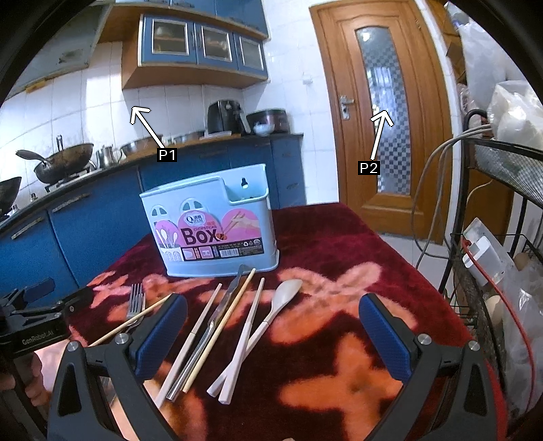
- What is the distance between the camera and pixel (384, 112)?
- 108.7 centimetres
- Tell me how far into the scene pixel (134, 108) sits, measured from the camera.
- 89.3 centimetres
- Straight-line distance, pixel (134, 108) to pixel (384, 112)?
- 162.1 centimetres
